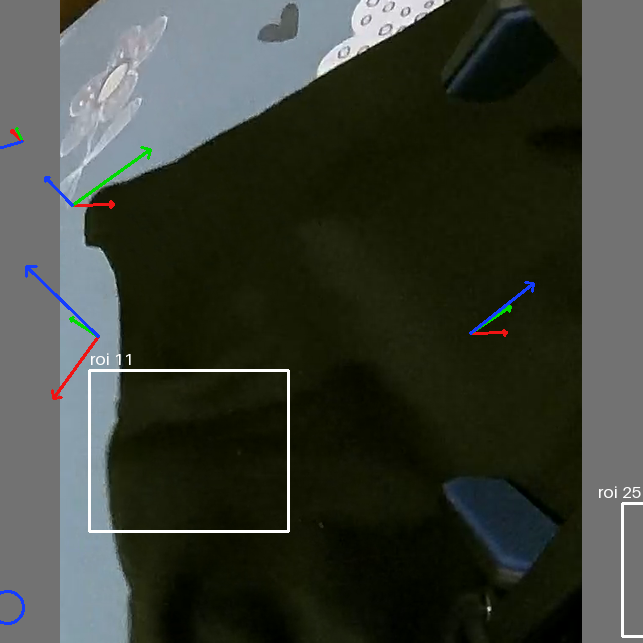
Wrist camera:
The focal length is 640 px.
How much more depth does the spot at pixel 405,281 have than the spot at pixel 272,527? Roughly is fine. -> Roughly 3cm
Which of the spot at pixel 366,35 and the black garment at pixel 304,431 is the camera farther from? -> The spot at pixel 366,35
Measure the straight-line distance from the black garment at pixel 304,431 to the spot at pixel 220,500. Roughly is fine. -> Roughly 3cm
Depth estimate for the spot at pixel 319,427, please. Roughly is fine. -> Roughly 18cm
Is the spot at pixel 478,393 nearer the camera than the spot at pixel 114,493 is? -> Yep
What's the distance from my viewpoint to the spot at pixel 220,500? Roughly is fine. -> Roughly 18cm
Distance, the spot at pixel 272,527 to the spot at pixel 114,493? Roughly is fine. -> Roughly 6cm
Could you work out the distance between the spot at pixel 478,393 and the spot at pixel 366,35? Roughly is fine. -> Roughly 24cm
